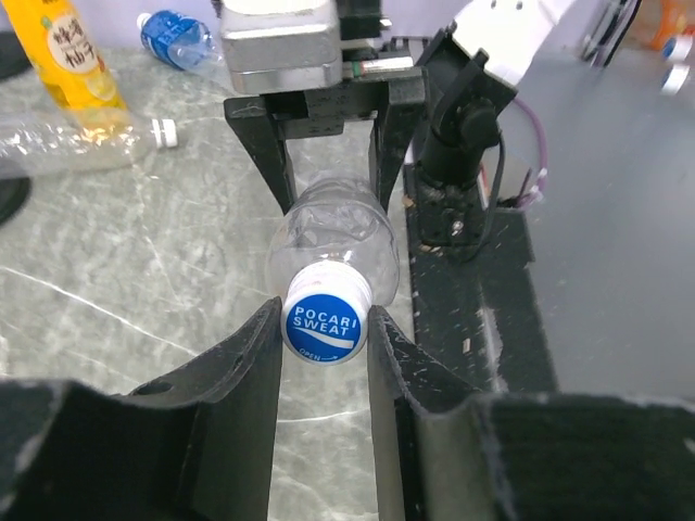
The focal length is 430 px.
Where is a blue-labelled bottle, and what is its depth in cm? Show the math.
Pixel: (177, 38)
Edges: (178, 68), (197, 21)
Apparent size = sqrt((197 - 178)^2 + (68 - 21)^2) = 51 px
Real size ≈ 6.8 cm
Depth = focal length * real size / apparent size = 430 * 6.8 / 51 = 57.3 cm
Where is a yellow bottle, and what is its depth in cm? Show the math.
Pixel: (63, 54)
Edges: (36, 69), (90, 40)
Apparent size = sqrt((90 - 36)^2 + (69 - 40)^2) = 61 px
Real size ≈ 6.1 cm
Depth = focal length * real size / apparent size = 430 * 6.1 / 61 = 43.0 cm
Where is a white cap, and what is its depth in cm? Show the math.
Pixel: (327, 306)
Edges: (284, 306), (366, 318)
Apparent size = sqrt((366 - 284)^2 + (318 - 306)^2) = 83 px
Real size ≈ 2.7 cm
Depth = focal length * real size / apparent size = 430 * 2.7 / 83 = 14.0 cm
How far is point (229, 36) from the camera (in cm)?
14.2
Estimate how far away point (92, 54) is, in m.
0.439
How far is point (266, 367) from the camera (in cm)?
9.0
